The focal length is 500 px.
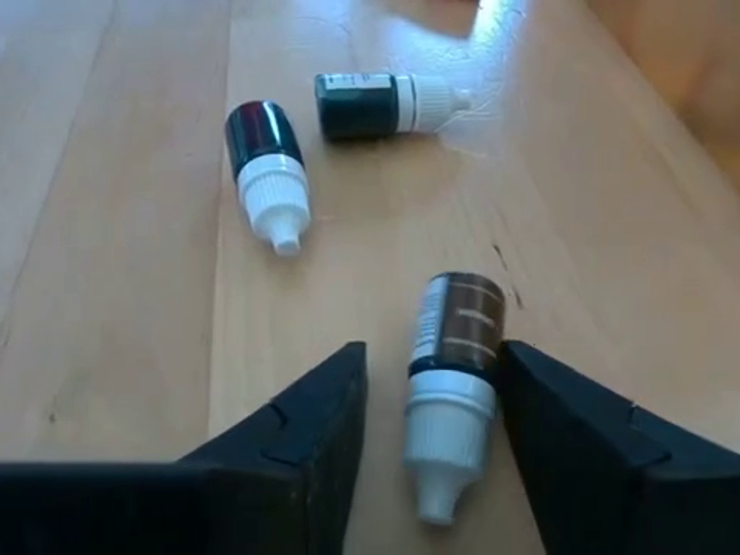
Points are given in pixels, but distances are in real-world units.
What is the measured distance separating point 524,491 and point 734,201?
10.6cm

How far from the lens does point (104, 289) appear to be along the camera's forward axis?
11.4cm

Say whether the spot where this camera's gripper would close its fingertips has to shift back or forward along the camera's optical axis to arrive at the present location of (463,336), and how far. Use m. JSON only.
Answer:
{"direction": "back", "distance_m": 0.019}

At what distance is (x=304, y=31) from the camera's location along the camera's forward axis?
0.605 ft

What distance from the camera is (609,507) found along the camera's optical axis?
63mm

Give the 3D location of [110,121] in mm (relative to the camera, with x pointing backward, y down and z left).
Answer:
(-151, -46, 77)

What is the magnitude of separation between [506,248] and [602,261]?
0.079 ft

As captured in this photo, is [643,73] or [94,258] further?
[643,73]

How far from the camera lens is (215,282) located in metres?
0.116

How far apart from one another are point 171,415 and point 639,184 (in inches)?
5.23

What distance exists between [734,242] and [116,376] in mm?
151

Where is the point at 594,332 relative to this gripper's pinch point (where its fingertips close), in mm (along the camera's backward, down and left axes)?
(0, -8, -36)

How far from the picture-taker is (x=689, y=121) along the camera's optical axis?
0.521 feet

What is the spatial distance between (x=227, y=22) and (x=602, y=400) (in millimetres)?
182

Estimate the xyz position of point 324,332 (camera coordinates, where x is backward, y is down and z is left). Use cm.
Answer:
(-10.8, 1.2, 1.0)

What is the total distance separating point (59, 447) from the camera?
0.093m

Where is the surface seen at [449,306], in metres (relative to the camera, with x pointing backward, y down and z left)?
(-0.095, 0.005, -0.015)

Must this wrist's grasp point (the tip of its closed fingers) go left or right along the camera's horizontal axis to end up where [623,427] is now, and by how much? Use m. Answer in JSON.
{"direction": "right", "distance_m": 0.020}

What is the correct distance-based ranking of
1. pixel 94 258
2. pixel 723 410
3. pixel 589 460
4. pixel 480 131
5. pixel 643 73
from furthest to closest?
pixel 643 73, pixel 480 131, pixel 94 258, pixel 723 410, pixel 589 460

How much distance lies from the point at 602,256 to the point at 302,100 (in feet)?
0.329

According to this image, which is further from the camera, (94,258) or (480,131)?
(480,131)

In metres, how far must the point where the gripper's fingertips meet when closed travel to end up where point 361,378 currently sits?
0.025

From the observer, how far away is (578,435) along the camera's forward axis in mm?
71

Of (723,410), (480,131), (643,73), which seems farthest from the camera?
(643,73)

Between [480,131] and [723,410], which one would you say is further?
[480,131]

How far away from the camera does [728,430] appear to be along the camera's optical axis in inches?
3.77

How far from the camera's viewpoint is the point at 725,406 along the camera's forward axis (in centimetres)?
9.9
